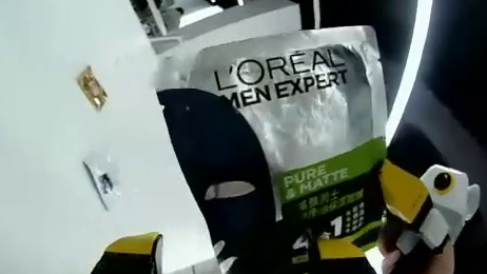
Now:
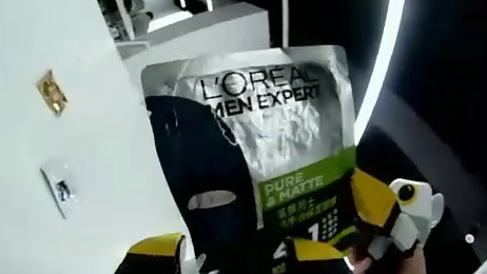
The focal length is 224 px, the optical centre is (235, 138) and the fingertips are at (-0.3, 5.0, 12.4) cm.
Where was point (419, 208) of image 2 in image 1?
[454, 199]
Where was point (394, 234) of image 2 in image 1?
[423, 230]
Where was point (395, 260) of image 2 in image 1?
[425, 256]
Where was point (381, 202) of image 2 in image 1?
[411, 197]
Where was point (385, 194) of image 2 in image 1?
[416, 188]
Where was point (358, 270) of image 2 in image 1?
[388, 262]
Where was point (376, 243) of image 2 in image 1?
[405, 238]
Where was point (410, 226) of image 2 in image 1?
[441, 222]
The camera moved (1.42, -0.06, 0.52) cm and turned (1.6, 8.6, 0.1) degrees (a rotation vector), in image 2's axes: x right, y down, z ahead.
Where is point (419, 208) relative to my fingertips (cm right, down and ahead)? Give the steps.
In image 1: (454, 199)
Lens distortion: too large to triangulate
Depth ≈ 16.7 cm
Right of the camera ≈ 19.3 cm
Down from the camera ≈ 7.3 cm
Offset = (right, down, depth) - fingertips = (19.3, 7.3, 16.7) - (-0.3, 5.0, 12.4) = (19.6, 2.3, 4.3) cm
Is that point where the fingertips would close? no
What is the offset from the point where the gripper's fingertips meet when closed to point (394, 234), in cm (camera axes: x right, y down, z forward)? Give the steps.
In image 1: (423, 230)
Lens distortion: too large to triangulate
Depth ≈ 13.9 cm
Right of the camera ≈ 13.3 cm
Down from the camera ≈ 8.0 cm
Offset = (right, down, depth) - fingertips = (13.3, 8.0, 13.9) - (-0.3, 5.0, 12.4) = (13.6, 3.0, 1.5) cm
Is that point where the fingertips would close? no
